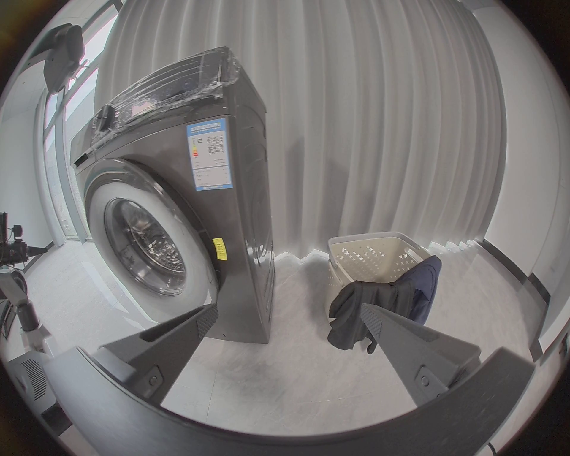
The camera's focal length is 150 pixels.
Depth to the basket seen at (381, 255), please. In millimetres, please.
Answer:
Roughly 640 millimetres.
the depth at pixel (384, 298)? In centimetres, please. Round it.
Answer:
35 centimetres or so.
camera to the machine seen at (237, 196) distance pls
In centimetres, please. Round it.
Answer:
About 25 centimetres.
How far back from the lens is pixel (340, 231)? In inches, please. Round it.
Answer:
Estimated at 35 inches.
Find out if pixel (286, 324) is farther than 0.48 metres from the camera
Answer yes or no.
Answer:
yes
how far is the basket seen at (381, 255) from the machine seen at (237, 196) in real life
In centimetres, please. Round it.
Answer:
approx 67 centimetres
